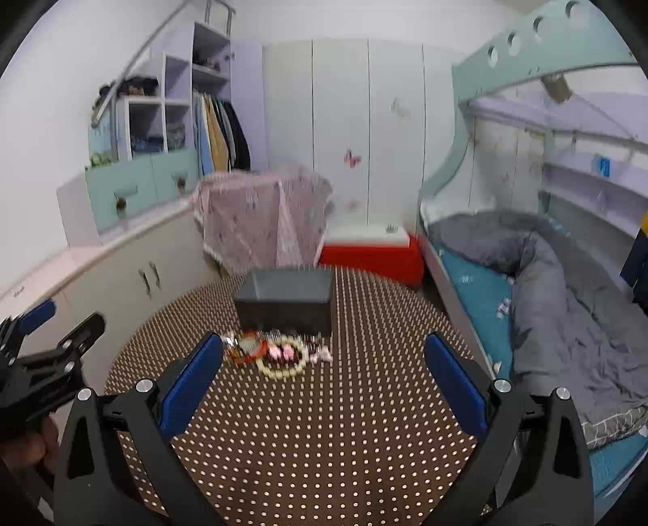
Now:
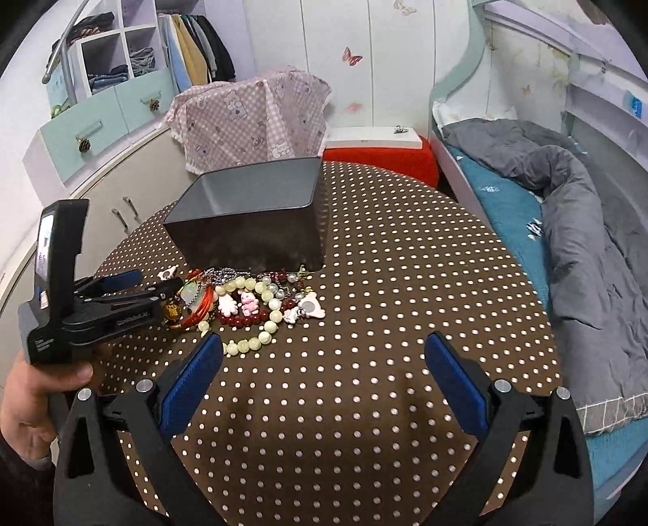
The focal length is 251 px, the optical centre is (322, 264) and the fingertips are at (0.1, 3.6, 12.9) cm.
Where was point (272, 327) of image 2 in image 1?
[303, 364]
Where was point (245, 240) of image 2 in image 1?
[281, 317]
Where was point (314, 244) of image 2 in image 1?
[328, 322]
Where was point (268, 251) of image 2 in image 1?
[297, 325]
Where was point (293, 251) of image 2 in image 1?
[315, 327]
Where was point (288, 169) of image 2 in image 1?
[311, 275]
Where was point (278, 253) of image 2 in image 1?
[304, 326]
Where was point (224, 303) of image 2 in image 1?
[273, 350]
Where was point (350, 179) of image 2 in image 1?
[349, 282]
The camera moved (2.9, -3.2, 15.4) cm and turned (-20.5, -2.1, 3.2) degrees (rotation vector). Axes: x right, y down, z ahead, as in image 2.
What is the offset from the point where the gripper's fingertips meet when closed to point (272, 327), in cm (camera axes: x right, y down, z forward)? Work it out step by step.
Same point in image 1: (303, 364)
Lens distortion: too large to triangulate
Depth by eye ≈ 17.9 cm
Right of the camera ≈ -3.7 cm
Down from the camera ≈ 4.7 cm
From the fingertips = (right, down, depth) − fingertips = (-3.7, 4.7, 17.9) − (0.1, 3.6, 12.9) = (-3.8, 1.1, 5.0) cm
Would closing now pinch that exact spot? no
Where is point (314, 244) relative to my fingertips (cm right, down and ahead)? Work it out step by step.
Same point in image 1: (328, 322)
Lens distortion: small
With the camera's turn undone = (328, 322) rotated by (20.5, 2.1, -3.2) degrees = (338, 230)
Disparity in x = 338 − 314 = 24 px
Pixels from centre = 338 − 322 = 16 px
Depth = (focal length × move right − pixels from centre × move ahead) / disparity = (251 × 2.9 − 16 × 15.4) / 24 = (727.9 − 246.4) / 24 = 481.5 / 24 = 20.1 cm
Right of the camera = (x − centre x) × depth / focal length = (314 − 322) × 20.1 / 251 = -0.6 cm
Down from the camera = (y − centre y) × depth / focal length = (244 − 264) × 20.1 / 251 = -1.6 cm
From the fingertips = (right, down, depth) − fingertips = (-0.6, -1.6, 20.1) − (0.1, 3.6, 12.9) = (-0.7, -5.2, 7.2) cm
Would closing now pinch that exact spot? no
